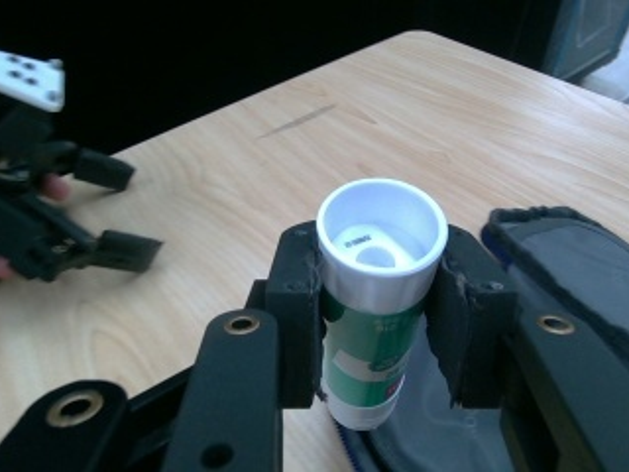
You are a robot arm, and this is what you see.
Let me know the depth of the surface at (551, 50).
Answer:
Seen from the camera, the surface at (551, 50) lies at a depth of 48.0 in.
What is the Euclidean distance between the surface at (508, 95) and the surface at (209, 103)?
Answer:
A straight line from the surface at (508, 95) to the surface at (209, 103) would be 19.2 in long.
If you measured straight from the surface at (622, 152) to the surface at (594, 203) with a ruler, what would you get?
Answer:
From the surface at (622, 152) to the surface at (594, 203) it is 3.0 in.
